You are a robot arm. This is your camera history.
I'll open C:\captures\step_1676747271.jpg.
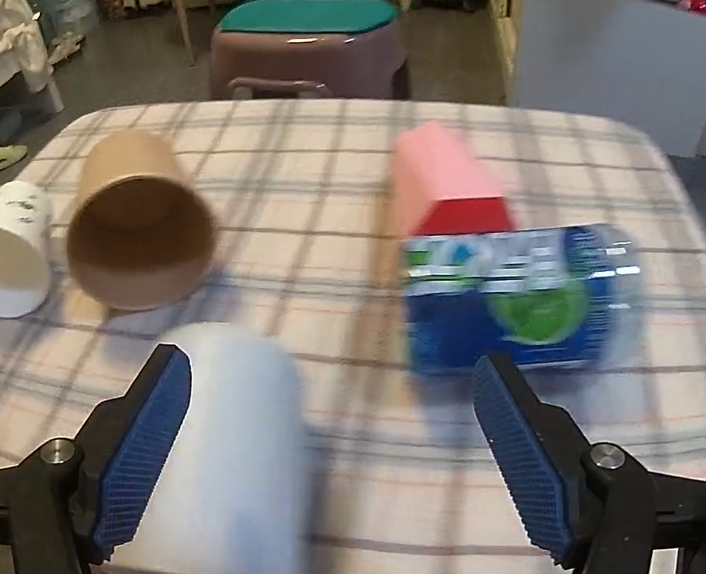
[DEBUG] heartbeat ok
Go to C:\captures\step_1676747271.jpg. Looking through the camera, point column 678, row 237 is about 0.286 m away.
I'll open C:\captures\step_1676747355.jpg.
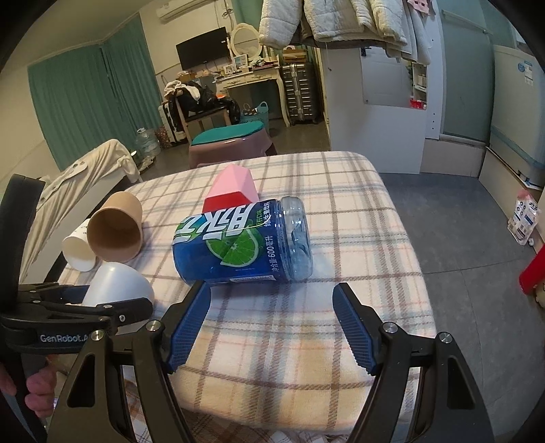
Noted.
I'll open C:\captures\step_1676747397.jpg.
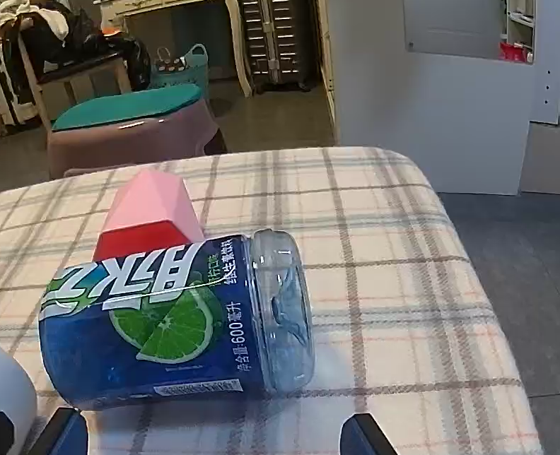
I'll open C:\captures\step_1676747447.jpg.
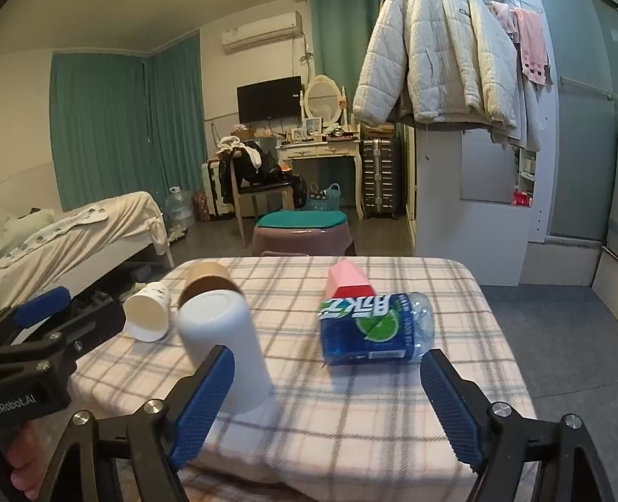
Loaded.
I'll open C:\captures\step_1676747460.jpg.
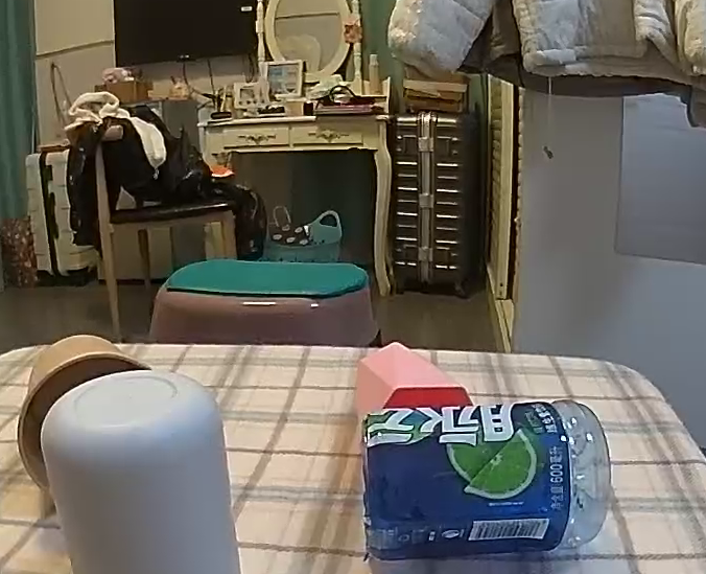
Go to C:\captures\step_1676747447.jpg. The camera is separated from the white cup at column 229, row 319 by 0.208 m.
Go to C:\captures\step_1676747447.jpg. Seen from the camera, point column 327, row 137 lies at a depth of 2.325 m.
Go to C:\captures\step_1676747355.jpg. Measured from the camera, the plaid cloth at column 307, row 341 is 0.141 m away.
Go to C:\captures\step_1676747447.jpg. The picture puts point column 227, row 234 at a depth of 2.467 m.
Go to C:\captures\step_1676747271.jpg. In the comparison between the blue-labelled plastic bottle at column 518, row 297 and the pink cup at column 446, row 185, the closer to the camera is the blue-labelled plastic bottle.
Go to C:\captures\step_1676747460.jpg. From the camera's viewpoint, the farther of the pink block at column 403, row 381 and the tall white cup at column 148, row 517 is the pink block.
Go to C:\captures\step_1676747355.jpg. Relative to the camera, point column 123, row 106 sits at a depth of 2.480 m.
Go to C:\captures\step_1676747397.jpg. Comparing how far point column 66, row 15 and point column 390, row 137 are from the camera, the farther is point column 66, row 15.
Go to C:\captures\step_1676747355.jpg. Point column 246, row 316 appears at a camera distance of 0.167 m.
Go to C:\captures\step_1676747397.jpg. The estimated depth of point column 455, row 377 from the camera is 0.187 m.
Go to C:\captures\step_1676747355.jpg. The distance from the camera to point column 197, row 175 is 0.393 m.
